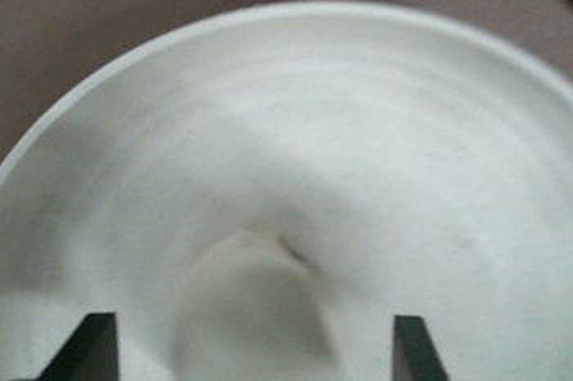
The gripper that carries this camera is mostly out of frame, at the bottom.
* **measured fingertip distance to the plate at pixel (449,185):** 2.9 inches
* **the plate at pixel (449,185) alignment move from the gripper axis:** 2.1 inches to the right; 1.7 inches up
